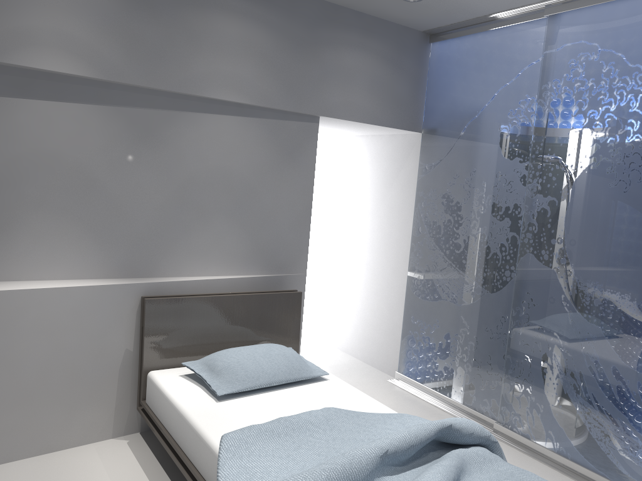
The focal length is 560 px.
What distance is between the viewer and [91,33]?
2900 millimetres

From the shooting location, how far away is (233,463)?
2127 mm

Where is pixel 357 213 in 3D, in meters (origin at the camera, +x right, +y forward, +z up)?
(0.33, 5.03, 0.25)

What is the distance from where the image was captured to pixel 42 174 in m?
2.93

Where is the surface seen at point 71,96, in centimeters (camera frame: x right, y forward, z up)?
(-133, 296, 77)

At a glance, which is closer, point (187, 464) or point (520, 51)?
point (187, 464)

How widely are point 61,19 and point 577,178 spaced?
2929 millimetres

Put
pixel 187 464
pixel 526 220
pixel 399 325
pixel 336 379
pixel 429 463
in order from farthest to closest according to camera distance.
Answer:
pixel 399 325
pixel 526 220
pixel 336 379
pixel 187 464
pixel 429 463

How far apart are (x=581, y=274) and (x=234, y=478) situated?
225 cm

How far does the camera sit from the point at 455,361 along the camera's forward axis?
158 inches

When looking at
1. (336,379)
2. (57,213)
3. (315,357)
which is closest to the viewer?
(57,213)

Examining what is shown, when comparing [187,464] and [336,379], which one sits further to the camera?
[336,379]

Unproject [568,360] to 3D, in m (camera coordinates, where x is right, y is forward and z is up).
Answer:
(1.45, 3.25, -0.70)

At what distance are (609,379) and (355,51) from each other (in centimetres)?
261

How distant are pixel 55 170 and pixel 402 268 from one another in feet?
8.75

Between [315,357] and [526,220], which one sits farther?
[315,357]

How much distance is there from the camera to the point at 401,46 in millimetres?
4114

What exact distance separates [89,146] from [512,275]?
8.79 ft

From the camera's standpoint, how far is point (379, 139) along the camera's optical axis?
478 centimetres

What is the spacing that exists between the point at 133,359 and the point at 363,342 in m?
2.28

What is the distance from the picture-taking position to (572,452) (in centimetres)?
322

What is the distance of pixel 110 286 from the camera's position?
3.05m

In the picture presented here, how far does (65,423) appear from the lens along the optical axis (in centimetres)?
299
